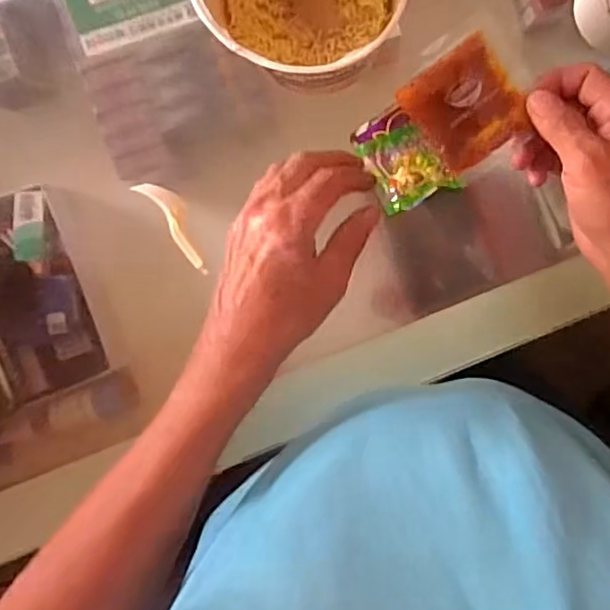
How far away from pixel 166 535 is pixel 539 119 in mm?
330

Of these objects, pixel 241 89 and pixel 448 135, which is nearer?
pixel 448 135

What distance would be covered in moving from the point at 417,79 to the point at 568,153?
0.11m

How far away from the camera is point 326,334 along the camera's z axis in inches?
29.28

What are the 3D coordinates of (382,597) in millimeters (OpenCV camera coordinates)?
(33, 107, 253)

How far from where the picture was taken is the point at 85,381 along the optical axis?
74.3cm

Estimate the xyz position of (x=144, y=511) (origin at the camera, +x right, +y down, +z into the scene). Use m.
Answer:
(-0.081, 0.109, 0.396)

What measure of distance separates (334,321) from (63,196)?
0.33 m

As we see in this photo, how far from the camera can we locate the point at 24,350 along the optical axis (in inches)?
28.91

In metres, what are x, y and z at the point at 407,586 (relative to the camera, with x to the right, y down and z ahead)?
(0.043, 0.106, 0.257)

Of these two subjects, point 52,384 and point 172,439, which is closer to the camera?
point 172,439

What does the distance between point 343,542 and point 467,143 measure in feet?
0.80

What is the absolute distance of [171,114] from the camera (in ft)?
2.22

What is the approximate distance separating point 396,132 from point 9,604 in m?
0.38

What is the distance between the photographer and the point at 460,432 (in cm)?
36.7

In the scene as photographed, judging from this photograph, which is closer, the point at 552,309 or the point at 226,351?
the point at 226,351

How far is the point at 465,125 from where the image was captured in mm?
383

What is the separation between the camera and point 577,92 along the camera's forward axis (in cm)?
36.3

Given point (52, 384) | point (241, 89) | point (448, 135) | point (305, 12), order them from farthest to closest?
1. point (52, 384)
2. point (241, 89)
3. point (305, 12)
4. point (448, 135)

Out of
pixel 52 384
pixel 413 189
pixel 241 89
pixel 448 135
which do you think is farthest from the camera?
pixel 52 384

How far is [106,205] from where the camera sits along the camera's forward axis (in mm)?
793

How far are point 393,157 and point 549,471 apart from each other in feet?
0.90

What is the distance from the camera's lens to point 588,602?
0.23 metres
